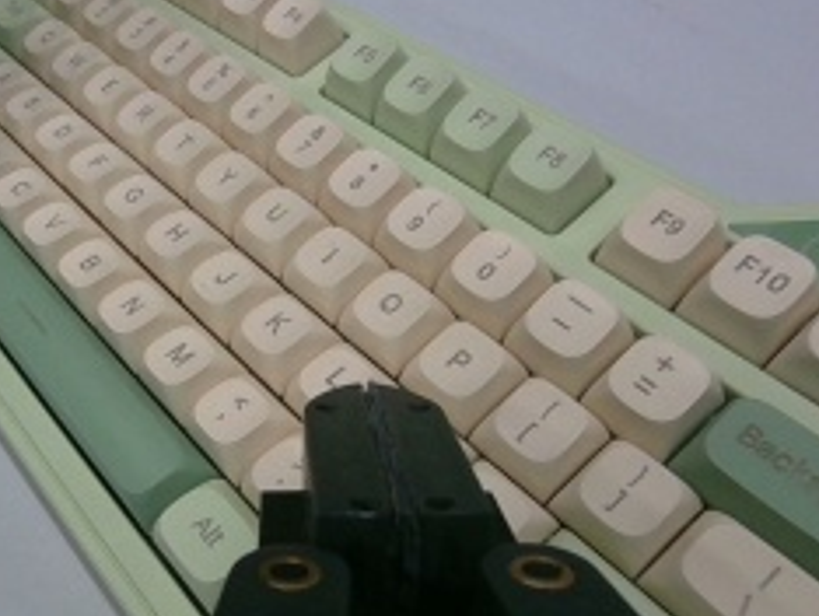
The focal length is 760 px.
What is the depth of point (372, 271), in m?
0.160
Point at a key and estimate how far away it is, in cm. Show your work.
Location: (400, 309)
Edges: (363, 348), (423, 289)
Apparent size = √((423 − 363)² + (348 − 289)²) = 84 px
Physical size ≈ 1.7 cm
Distance = focal length × physical size ÷ apparent size = 760 × 1.7 ÷ 84 = 15.4 cm
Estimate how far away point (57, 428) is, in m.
0.161
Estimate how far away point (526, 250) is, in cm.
14.8
